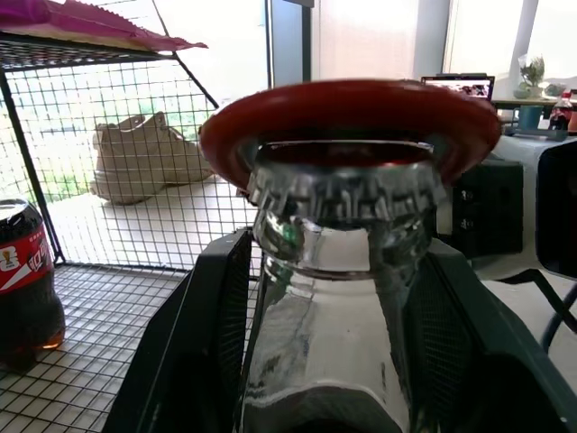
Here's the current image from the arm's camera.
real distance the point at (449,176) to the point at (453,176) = 0.1 cm
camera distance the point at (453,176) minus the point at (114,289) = -25.1 cm
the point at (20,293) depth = 22.5 cm
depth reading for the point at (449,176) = 7.6 cm
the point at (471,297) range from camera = 6.8 cm
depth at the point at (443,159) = 7.1 cm
